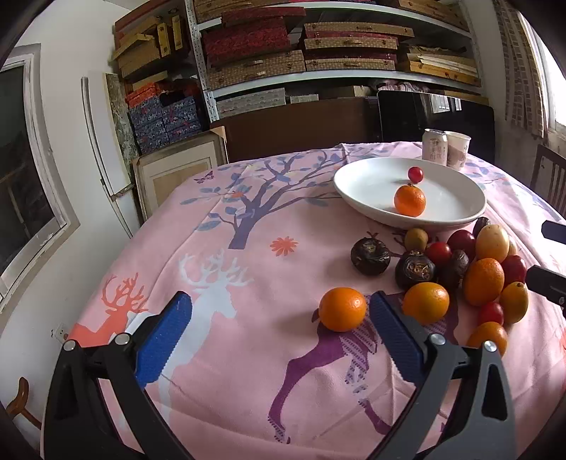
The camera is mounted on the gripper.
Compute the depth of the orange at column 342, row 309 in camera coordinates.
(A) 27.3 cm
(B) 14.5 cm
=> B
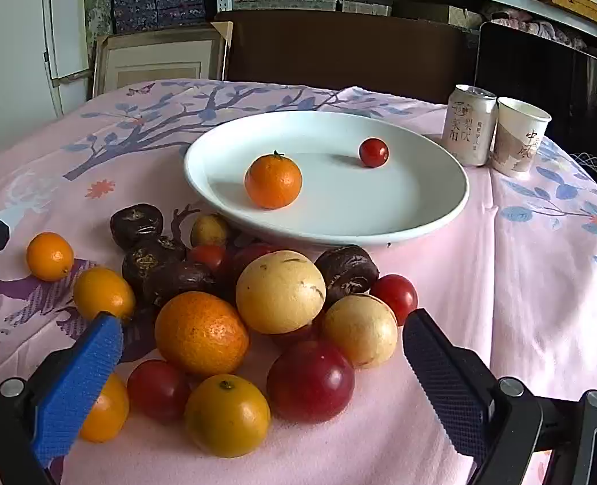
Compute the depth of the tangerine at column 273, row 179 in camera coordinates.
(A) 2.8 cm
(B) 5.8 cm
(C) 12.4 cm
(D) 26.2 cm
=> D
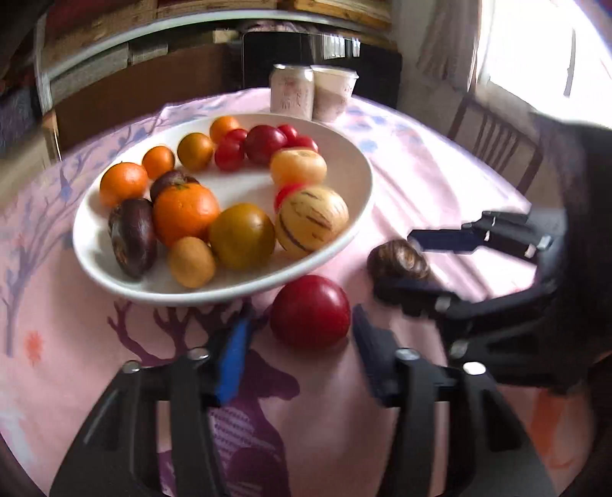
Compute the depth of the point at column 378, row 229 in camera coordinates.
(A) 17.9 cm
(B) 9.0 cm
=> A
